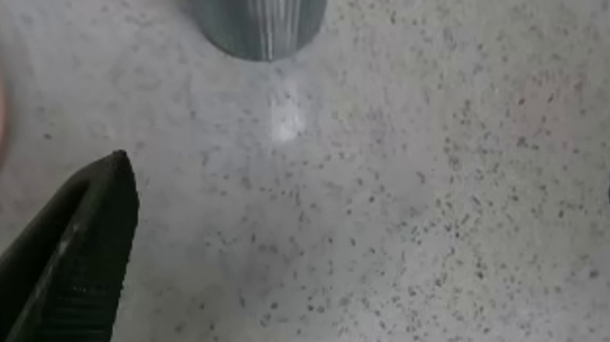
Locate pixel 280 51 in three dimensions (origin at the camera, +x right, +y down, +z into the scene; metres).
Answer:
(-0.012, -0.062, 0.332)

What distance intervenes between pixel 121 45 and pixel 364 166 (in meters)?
0.146

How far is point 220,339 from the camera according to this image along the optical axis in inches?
11.73

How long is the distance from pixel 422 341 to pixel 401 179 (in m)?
0.081

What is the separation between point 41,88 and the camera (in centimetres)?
33.5

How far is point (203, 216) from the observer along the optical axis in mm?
316

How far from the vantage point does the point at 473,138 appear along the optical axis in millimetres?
330

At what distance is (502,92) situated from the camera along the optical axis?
13.30 inches

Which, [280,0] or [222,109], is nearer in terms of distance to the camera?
[280,0]

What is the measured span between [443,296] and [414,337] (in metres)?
0.025

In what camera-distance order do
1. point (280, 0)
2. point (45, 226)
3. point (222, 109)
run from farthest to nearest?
point (222, 109), point (280, 0), point (45, 226)

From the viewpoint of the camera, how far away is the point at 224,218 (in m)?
0.316

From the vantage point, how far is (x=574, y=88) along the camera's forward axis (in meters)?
0.340

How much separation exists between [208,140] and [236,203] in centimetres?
3.6

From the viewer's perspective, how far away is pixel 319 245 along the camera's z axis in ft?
1.025

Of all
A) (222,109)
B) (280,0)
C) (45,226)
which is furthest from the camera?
(222,109)

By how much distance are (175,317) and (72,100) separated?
127 millimetres

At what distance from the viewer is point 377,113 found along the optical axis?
1.093ft

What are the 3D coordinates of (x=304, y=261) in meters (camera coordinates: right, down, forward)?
(0.000, 0.045, 0.310)

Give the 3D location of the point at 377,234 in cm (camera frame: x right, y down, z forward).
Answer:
(3.7, 3.2, 31.4)

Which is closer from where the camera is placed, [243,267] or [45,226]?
[45,226]

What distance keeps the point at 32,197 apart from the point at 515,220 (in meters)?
0.245
